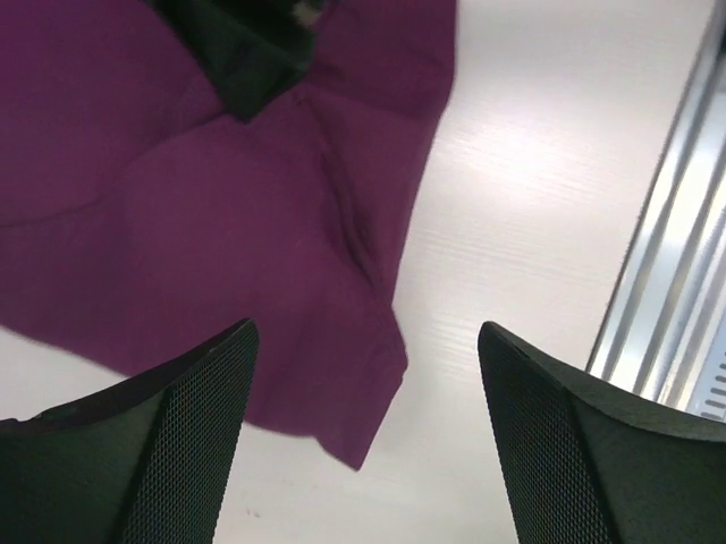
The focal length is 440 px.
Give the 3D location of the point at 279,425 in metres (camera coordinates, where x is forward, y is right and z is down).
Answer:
(0.349, -0.072, 0.119)

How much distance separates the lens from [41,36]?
0.349 m

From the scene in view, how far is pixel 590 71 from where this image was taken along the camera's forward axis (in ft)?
1.145

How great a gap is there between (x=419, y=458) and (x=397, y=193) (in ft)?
0.755

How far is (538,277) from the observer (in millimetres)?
368

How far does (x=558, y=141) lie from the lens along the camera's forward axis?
355 millimetres

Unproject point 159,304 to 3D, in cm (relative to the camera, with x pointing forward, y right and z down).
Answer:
(34.3, -16.4, 2.3)

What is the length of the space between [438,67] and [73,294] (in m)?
0.347

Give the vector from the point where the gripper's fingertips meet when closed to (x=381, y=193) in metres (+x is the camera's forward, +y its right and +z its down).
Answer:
(0.176, 0.009, -0.081)

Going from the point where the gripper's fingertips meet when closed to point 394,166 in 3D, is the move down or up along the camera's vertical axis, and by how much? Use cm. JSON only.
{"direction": "up", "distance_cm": 10.0}

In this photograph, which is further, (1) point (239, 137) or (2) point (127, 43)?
(2) point (127, 43)

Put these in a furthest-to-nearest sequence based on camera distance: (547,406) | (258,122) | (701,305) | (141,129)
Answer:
(701,305), (141,129), (258,122), (547,406)

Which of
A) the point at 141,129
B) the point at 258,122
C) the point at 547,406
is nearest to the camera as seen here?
the point at 547,406

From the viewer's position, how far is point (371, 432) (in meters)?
0.338

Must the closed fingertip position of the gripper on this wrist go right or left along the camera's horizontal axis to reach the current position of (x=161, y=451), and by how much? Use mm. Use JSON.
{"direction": "left", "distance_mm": 40}

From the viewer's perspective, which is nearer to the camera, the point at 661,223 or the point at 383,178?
the point at 383,178

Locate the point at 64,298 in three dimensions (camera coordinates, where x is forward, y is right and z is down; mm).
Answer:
(363, -254, 19)

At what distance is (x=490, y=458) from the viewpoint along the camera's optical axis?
38.6 centimetres

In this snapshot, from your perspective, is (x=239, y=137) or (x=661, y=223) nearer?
(x=239, y=137)

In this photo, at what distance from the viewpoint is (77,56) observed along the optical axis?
0.350m

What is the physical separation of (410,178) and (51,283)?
1.007 feet

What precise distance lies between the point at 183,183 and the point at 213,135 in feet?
0.137

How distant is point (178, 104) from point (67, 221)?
133mm

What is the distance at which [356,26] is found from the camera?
332mm

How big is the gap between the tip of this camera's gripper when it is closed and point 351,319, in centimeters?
18.3

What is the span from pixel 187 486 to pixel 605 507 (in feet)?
0.274

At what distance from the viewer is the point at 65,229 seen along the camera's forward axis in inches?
14.02
